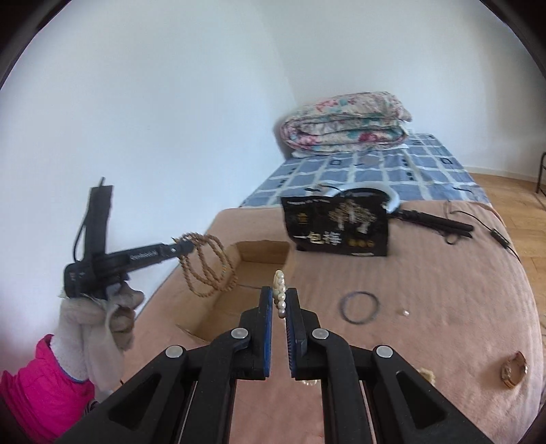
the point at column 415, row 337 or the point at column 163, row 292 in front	The point at column 415, row 337
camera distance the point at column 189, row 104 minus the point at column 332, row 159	-417 millimetres
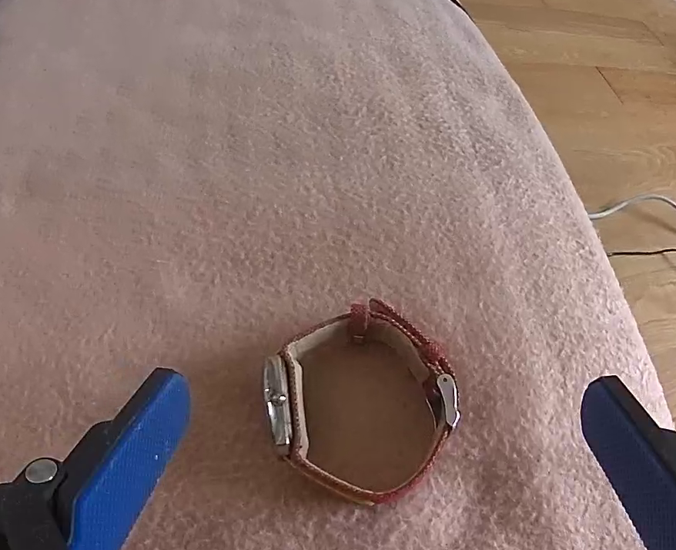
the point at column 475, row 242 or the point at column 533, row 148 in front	The point at column 475, row 242
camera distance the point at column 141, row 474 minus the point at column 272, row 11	-177 millimetres
